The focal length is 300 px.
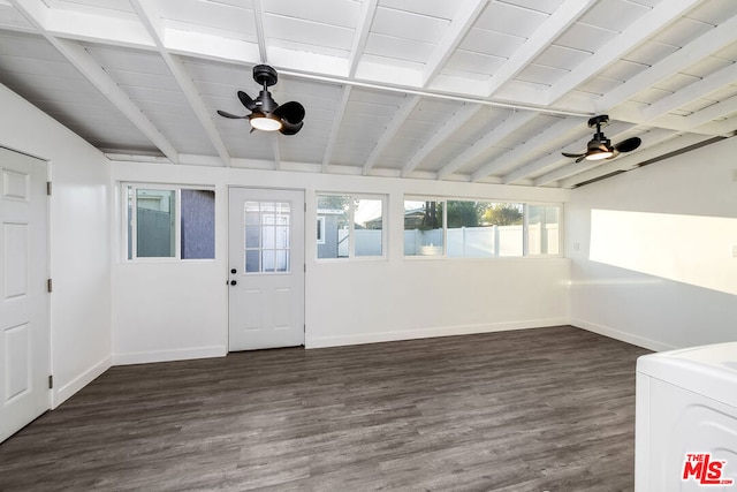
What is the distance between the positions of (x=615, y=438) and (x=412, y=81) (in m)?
2.97

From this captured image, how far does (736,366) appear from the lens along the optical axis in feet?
3.11

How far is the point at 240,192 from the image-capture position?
3.88 meters

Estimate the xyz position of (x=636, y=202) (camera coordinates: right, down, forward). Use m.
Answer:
(3.68, -0.60, 4.18)

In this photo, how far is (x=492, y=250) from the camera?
16.1 ft

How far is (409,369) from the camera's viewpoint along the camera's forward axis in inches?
132

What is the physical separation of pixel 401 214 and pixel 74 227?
11.7 ft

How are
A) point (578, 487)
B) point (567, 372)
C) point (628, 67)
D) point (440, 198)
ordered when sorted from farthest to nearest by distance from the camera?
point (440, 198) > point (567, 372) > point (628, 67) > point (578, 487)

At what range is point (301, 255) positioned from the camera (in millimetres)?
4090

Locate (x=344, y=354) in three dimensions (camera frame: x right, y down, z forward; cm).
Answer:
(-30, 136, 383)

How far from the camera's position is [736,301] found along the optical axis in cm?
325

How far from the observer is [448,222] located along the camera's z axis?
4.70 meters

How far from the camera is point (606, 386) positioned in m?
2.94

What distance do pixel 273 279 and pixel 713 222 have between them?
524cm

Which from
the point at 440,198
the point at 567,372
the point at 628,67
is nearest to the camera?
the point at 628,67

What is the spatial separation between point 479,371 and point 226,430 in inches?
98.1

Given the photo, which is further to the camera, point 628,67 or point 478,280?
point 478,280

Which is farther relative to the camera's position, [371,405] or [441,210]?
[441,210]

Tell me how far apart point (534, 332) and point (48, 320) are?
5697 millimetres

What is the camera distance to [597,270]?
15.4ft

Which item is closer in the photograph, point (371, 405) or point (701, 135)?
point (371, 405)

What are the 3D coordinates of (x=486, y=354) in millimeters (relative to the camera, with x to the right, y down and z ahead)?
(1476, 1353, 3803)

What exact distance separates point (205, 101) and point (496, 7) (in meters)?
2.30
